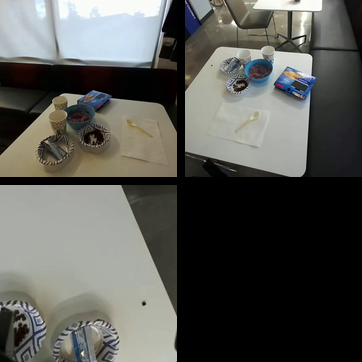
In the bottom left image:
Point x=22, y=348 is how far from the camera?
59.2 cm.
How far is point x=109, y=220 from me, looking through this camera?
60.3 cm.
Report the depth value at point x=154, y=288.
70.3 cm.
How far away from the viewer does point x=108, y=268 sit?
63.9 cm.
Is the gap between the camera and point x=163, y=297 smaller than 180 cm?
Yes.
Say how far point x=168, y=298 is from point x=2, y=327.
62.9 cm.
